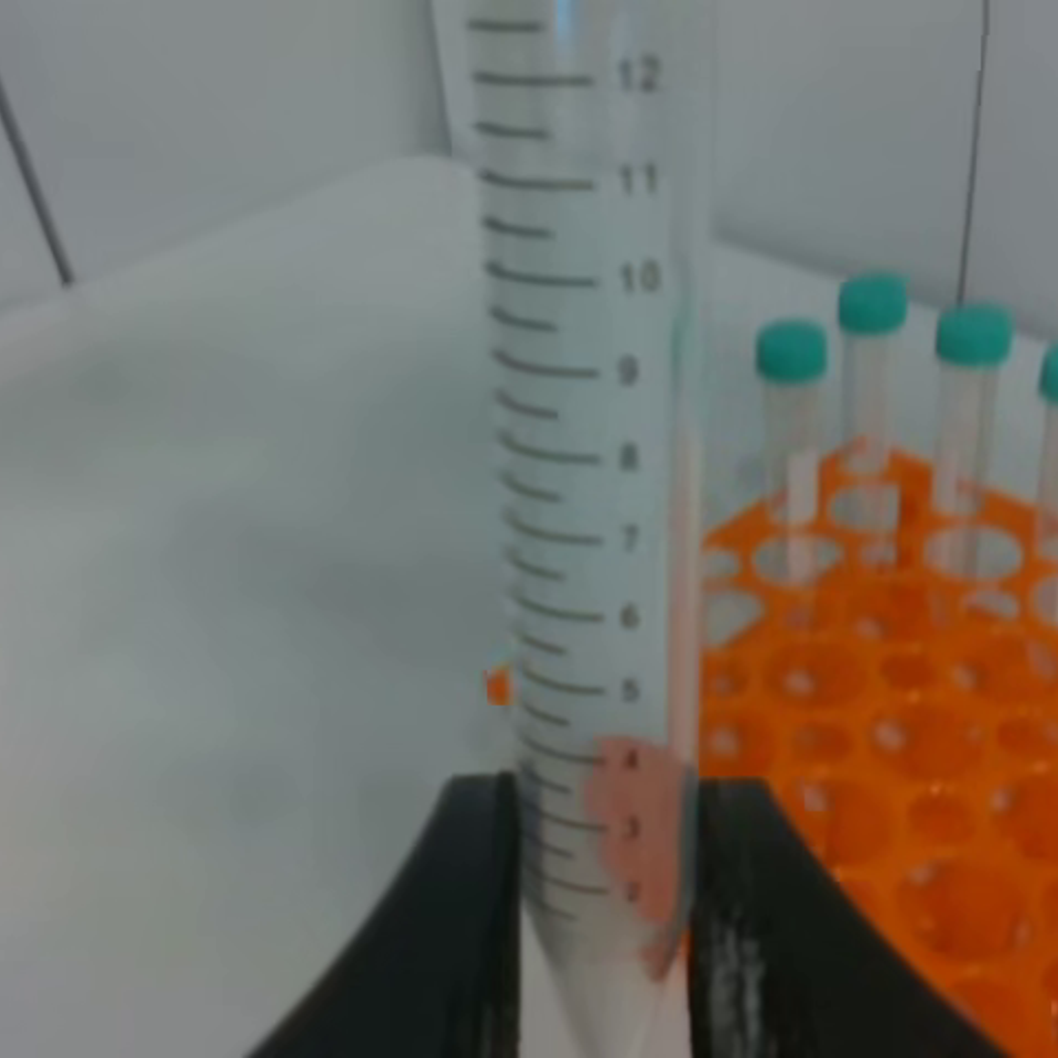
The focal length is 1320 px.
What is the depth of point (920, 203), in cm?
61.5
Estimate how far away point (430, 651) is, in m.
0.47
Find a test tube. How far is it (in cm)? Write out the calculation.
Position in the image: (794, 342)
Opposite edges: (792, 322), (792, 580)
Size in the image = 580 - 322 = 258 px
Actual size: about 7.8 cm
Distance from the camera = focal length * actual size / size in the image = 1320 * 7.8 / 258 = 39.9 cm
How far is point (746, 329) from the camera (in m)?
0.63
